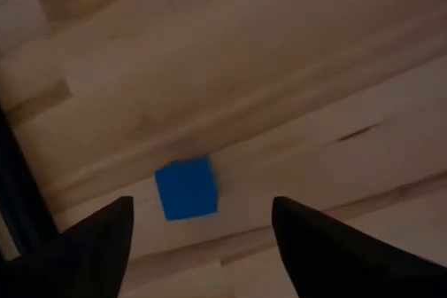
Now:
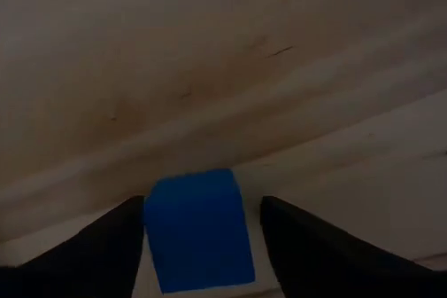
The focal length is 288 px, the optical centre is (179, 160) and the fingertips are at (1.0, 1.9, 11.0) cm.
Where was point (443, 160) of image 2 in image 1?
[339, 145]
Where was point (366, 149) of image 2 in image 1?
[290, 140]
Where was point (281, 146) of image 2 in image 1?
[238, 140]
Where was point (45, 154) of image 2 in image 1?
[99, 151]
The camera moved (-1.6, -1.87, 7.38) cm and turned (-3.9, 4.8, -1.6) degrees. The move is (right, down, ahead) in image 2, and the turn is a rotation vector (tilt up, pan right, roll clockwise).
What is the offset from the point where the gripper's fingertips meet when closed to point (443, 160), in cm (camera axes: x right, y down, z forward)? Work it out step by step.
In image 1: (339, 145)
Lens distortion: small
Without the rotation = (339, 145) rotated by (3.9, -4.8, 1.6) degrees = (310, 130)
Shift in x = 310 - 443 = -133 px
Pixels from centre = 310 - 179 = 131 px
Depth = (focal length * move right - pixels from centre * move ahead) / shift = (288 * (-1.6) - 131 * 7.38) / (-133) = (-460.8 - 966.78) / (-133) = -1427.58 / (-133) = 10.7 cm
Right of the camera: about 10.0 cm
Down from the camera: about 0.0 cm
Offset = (right, down, depth) - fingertips = (10.0, 0.0, 10.7) - (1.0, 1.9, 11.0) = (9.0, -1.9, -0.3) cm
Would closing now pinch that exact spot? no
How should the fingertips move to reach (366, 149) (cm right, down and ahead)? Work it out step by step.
In image 1: (290, 140)
Lens distortion: small
Without the rotation = (290, 140) rotated by (3.9, -4.8, 1.6) degrees = (264, 124)
Shift in x = 264 - 366 = -102 px
Pixels from centre = 264 - 179 = 85 px
Depth = (focal length * move right - pixels from centre * move ahead) / shift = (288 * (-1.6) - 85 * 7.38) / (-102) = (-460.8 - 627.3) / (-102) = -1088.1 / (-102) = 10.7 cm
Right of the camera = (x - centre x) * depth / focal length = (366 - 179) * 10.7 / 288 = 6.9 cm
Down from the camera = (y - centre y) * depth / focal length = (149 - 160) * 10.7 / 288 = -0.4 cm
Offset = (right, down, depth) - fingertips = (6.9, -0.4, 10.7) - (1.0, 1.9, 11.0) = (5.9, -2.3, -0.3) cm
Would closing now pinch that exact spot? no
